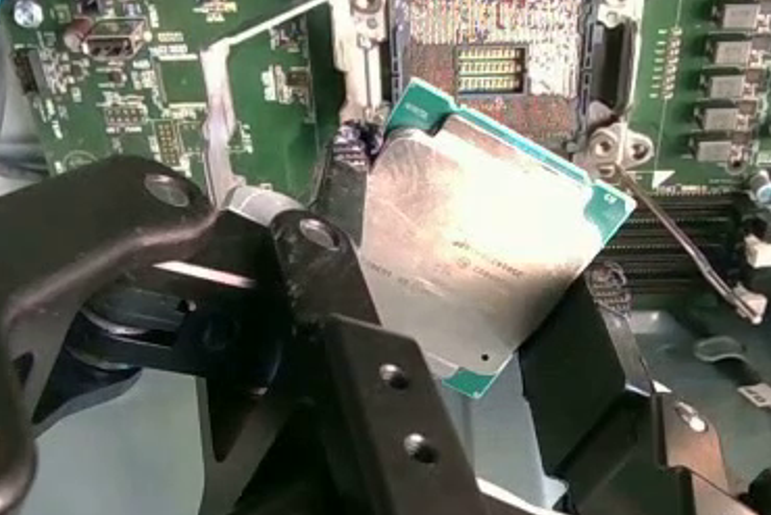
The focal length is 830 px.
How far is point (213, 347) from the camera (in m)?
0.11
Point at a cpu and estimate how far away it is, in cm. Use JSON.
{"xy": [482, 224], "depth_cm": 14.3}
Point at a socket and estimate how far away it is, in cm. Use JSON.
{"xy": [492, 55], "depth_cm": 24.1}
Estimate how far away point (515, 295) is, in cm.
14.8
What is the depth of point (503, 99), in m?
0.25
